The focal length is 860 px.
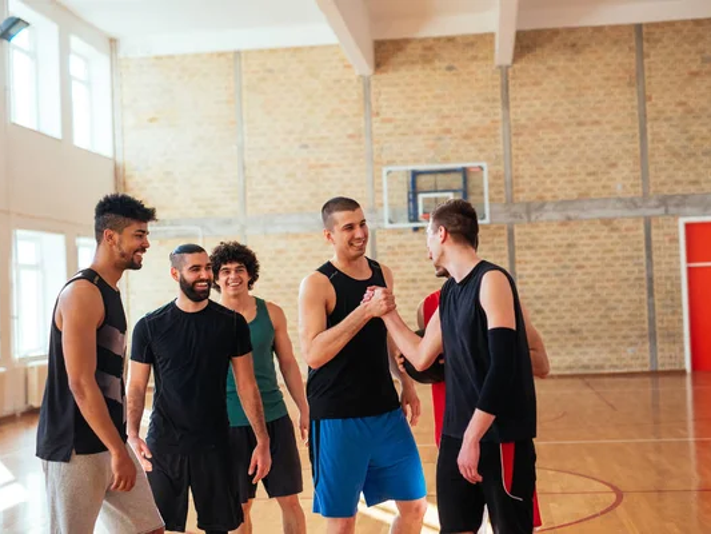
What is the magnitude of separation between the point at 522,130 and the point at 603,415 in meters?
5.90

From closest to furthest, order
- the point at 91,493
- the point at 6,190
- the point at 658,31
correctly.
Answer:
1. the point at 91,493
2. the point at 6,190
3. the point at 658,31

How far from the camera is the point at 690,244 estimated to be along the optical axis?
13811mm

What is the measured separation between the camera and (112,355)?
304 cm

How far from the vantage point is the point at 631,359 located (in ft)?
45.2

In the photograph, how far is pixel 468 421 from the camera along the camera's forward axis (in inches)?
114

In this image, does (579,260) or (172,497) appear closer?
(172,497)

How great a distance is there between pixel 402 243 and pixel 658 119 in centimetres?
460

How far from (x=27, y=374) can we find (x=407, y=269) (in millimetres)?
5998

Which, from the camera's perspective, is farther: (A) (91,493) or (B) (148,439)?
(B) (148,439)

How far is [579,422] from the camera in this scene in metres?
9.22

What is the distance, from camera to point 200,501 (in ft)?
11.6

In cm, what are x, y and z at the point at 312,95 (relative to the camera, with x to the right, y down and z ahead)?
(-72, -289, 1444)

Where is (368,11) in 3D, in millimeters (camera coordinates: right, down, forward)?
(211, -4033, 13530)

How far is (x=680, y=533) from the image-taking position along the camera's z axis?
471cm

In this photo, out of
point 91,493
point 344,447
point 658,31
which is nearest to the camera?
point 91,493

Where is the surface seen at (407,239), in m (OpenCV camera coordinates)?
(0.86, -0.45, 14.13)

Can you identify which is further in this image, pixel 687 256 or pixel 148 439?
pixel 687 256

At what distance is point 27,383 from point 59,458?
31.8 ft

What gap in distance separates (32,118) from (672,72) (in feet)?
32.9

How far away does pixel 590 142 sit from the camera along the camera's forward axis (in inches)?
547

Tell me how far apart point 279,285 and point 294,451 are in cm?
1018

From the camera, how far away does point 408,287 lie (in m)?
14.1
